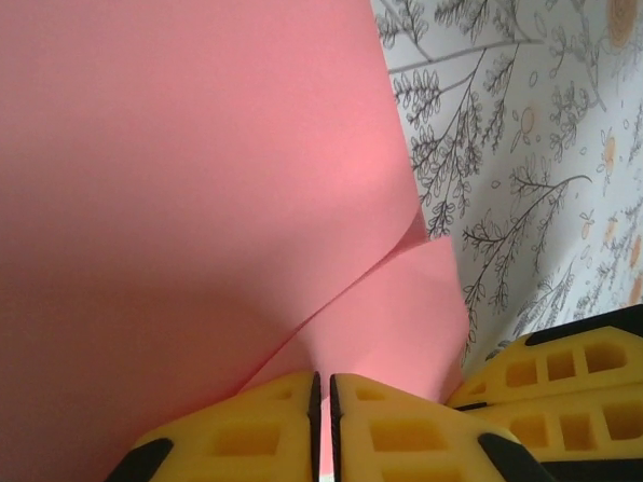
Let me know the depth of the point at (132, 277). 68 mm
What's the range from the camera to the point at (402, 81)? 101 mm
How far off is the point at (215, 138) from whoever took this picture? 73 mm
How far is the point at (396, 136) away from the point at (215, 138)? 47 mm
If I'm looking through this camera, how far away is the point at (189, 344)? 76 mm
